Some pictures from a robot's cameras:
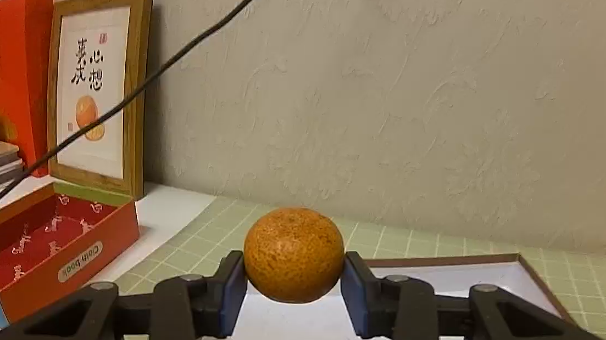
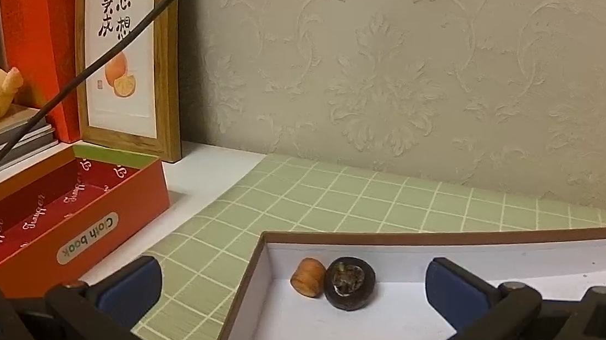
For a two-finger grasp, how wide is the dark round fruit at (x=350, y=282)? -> 0.037 m
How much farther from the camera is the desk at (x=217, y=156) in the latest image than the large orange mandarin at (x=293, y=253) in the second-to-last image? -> 0.430 m
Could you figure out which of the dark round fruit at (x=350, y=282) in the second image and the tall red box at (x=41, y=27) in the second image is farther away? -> the tall red box
